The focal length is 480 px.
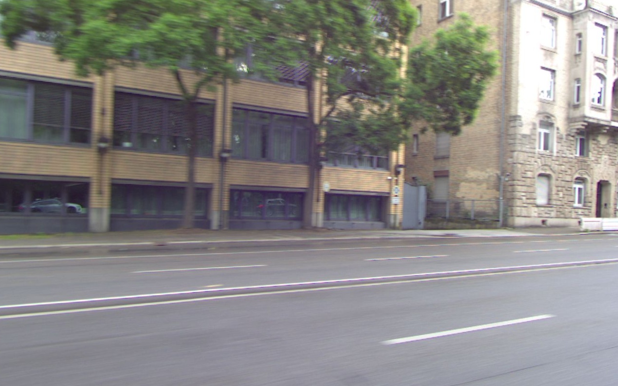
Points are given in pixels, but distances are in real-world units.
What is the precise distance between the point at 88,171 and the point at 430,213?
2390cm

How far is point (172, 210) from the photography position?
25228mm

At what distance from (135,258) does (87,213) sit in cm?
1237

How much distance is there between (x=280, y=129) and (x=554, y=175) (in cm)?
1875

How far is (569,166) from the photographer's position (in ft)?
107

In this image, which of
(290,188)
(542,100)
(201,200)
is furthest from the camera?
(542,100)

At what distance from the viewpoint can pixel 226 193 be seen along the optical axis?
83.5 feet

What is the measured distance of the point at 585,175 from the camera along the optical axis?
33750mm

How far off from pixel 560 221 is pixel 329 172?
1650 centimetres

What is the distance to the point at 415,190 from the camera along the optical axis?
3550 centimetres

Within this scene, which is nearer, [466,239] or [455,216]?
[466,239]

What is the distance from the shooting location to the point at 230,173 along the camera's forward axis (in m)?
25.7

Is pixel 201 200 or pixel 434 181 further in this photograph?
pixel 434 181

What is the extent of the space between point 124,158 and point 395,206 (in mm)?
16852

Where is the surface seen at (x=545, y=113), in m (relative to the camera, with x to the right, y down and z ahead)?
(15.51, -5.00, 31.41)

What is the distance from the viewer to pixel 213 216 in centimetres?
2504

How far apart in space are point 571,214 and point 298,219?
19.4m

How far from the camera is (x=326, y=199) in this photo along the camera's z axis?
29614 millimetres

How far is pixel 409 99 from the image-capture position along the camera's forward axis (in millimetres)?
19729

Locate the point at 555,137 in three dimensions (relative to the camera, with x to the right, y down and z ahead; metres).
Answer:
(16.49, -3.57, 32.02)

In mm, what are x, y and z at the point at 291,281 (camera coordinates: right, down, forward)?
(-294, 1448, 8082)

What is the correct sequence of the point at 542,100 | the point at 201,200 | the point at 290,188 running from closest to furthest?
1. the point at 201,200
2. the point at 290,188
3. the point at 542,100

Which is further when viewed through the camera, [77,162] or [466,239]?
[77,162]
